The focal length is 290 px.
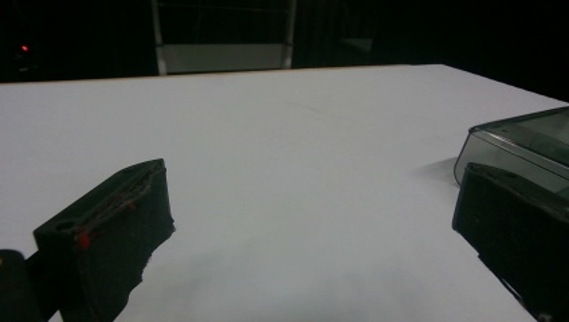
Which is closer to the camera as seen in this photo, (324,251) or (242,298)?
(242,298)

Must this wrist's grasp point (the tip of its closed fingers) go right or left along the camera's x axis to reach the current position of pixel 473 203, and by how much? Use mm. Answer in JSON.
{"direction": "right", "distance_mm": 45}

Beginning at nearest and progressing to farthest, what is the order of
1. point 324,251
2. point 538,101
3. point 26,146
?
point 324,251 → point 26,146 → point 538,101

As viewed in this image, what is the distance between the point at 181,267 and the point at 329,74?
0.422 metres

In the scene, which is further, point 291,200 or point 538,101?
point 538,101

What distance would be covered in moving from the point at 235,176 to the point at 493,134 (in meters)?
0.189

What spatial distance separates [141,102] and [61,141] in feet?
0.328

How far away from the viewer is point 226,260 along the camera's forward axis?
0.506 feet

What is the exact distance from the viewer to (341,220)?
18.9 centimetres

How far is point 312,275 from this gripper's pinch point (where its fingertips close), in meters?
0.066

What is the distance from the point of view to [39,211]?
172 mm

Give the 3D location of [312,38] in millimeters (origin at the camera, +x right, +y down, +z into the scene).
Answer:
(184, -780, 1848)

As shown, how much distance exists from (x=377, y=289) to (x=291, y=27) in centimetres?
183.1

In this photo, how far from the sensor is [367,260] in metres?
0.162

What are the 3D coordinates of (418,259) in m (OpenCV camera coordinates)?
(0.078, 0.057, 0.166)

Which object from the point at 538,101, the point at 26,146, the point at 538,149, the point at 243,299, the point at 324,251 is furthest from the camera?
the point at 538,101

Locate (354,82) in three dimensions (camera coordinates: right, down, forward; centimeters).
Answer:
(11.5, -12.5, 46.7)

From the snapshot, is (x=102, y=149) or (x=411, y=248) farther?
(x=102, y=149)

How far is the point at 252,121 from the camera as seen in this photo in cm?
30.8

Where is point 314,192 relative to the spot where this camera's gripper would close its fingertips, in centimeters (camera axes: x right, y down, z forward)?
(1.2, 1.7, 9.9)

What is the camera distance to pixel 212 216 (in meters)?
0.182

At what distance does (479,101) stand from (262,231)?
43.3cm

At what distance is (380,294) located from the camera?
0.476ft

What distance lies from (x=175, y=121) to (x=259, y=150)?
0.100m

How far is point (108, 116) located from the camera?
0.946 ft

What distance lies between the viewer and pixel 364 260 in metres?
0.162

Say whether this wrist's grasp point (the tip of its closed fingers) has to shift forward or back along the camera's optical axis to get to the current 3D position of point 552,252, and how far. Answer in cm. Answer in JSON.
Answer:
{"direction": "back", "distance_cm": 4.9}
